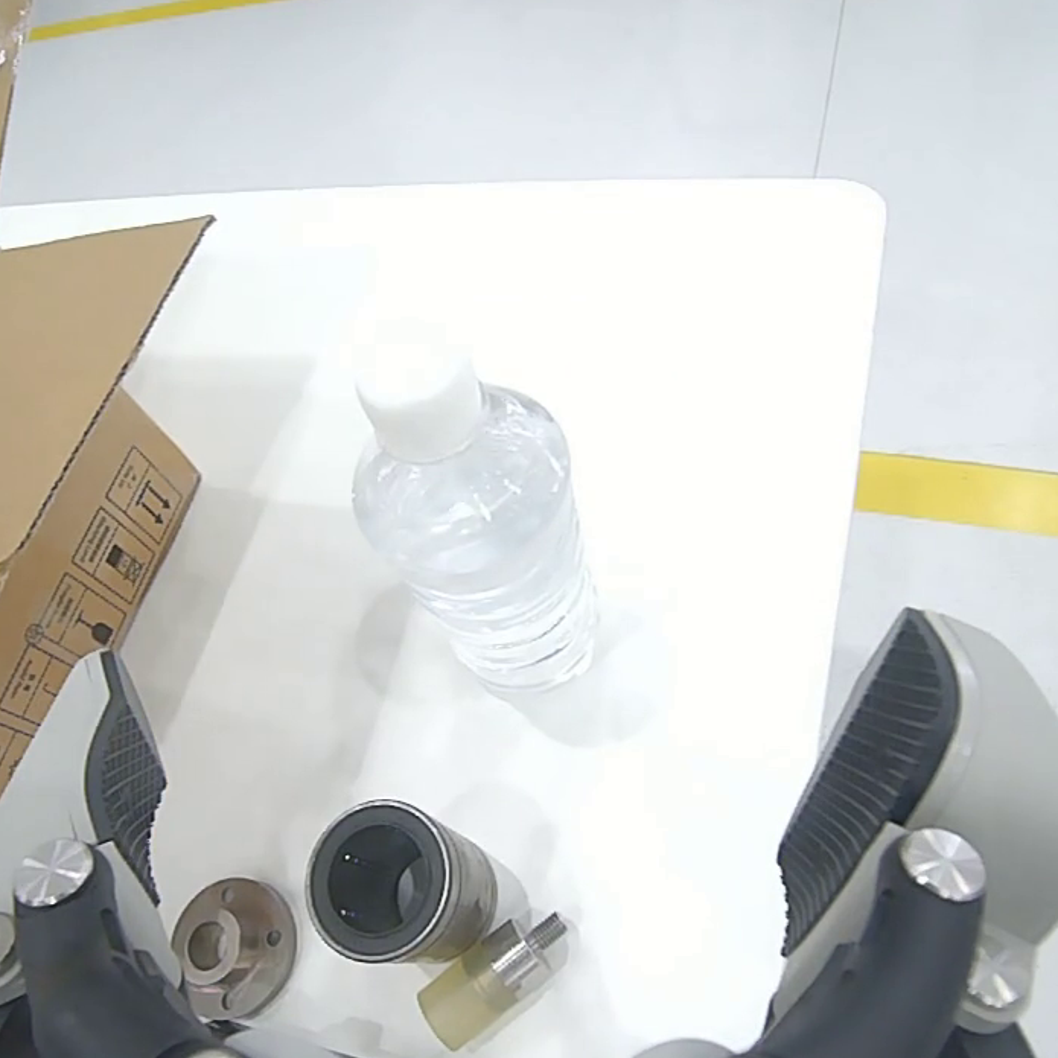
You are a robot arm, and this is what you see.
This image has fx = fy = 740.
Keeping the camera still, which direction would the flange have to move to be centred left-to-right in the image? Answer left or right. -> Right.
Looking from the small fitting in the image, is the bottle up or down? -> Up.
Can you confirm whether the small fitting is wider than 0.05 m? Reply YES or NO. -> NO.
